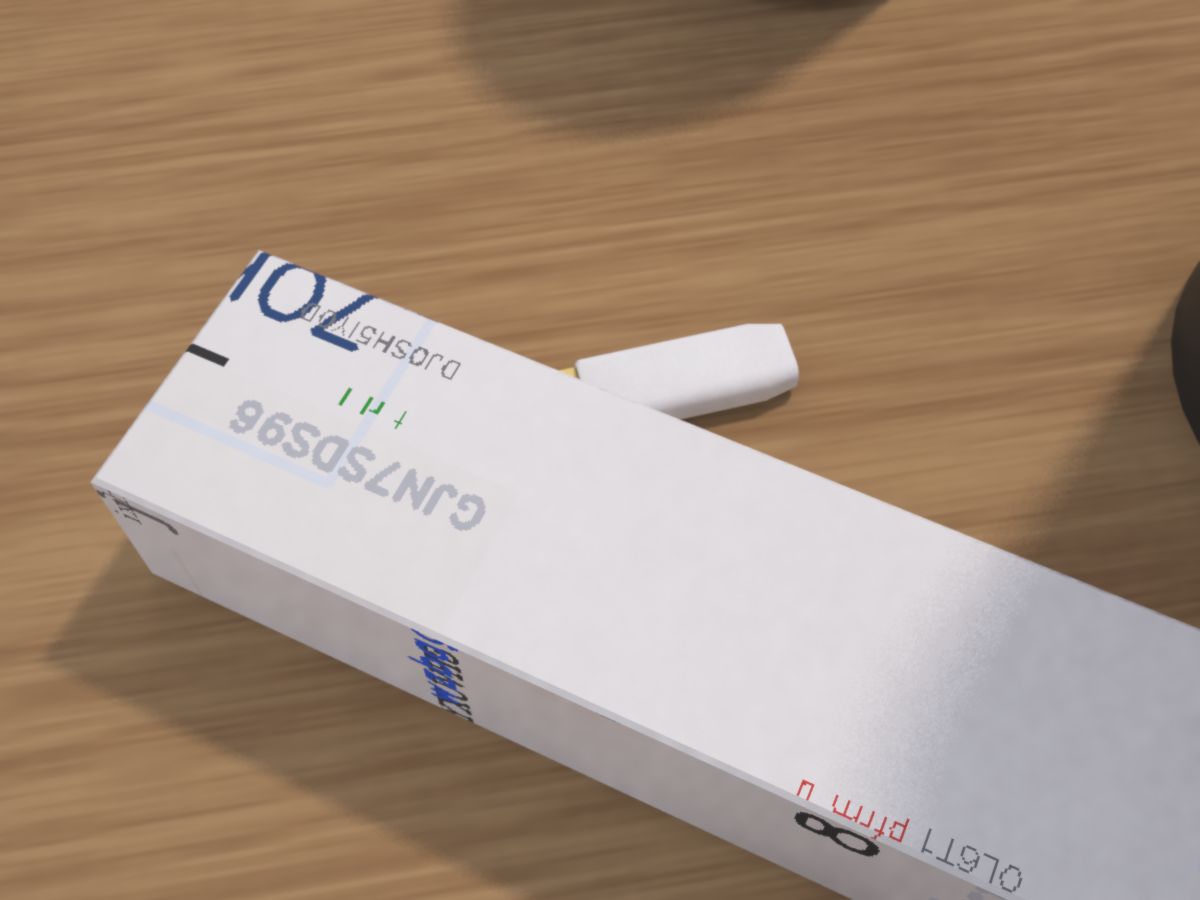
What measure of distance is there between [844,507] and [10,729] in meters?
0.14

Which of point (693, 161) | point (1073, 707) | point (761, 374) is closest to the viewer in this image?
point (1073, 707)

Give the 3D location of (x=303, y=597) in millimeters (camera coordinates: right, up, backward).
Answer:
(-45, -22, -215)

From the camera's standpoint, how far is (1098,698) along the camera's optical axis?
19.8 cm

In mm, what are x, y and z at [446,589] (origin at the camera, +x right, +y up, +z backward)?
(-22, -20, -206)

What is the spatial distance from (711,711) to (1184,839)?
6.5 cm

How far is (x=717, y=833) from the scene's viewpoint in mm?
222

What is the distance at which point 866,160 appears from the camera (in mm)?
290

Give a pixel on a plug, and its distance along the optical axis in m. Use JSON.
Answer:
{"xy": [698, 370], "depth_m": 0.256}

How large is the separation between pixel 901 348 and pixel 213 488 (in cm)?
13.0

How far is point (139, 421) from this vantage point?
21.9 centimetres

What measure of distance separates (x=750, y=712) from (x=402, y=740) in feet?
0.21

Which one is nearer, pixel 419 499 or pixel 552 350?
pixel 419 499

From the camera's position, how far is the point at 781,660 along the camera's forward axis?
0.658ft

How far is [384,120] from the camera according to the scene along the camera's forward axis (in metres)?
0.29

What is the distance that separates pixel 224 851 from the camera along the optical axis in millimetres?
223

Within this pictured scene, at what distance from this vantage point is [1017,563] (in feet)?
0.68

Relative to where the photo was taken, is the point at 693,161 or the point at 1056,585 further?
the point at 693,161
